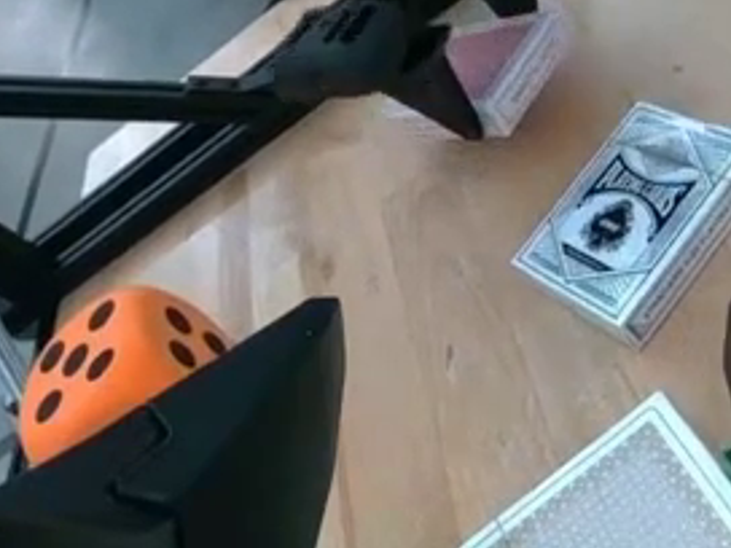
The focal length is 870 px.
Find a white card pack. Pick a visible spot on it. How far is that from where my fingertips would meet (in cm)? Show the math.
Where the fingertips would meet: at (533, 329), depth ≈ 10.9 cm
White card pack: at (616, 253), depth ≈ 33.2 cm
Forward = object depth - fingertip depth = 33.2 - 10.9 = 22.3 cm
Right of the fingertips ≈ 5.3 cm
Down from the fingertips ≈ 0.9 cm
Total distance = sqrt(forward^2 + right^2 + down^2) = sqrt(22.3^2 + 5.3^2 + 0.9^2) = 22.9 cm
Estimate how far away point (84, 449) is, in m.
0.066
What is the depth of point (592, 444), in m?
0.290
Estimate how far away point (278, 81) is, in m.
0.347
